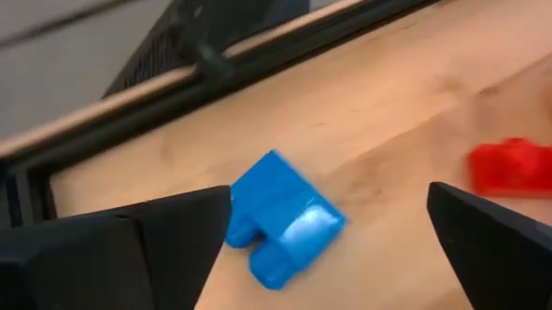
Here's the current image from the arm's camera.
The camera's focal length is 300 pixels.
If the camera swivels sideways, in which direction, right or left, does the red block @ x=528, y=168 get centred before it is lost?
right

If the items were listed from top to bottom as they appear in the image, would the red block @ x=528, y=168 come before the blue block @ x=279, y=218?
yes

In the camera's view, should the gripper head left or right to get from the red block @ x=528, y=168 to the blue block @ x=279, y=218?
left

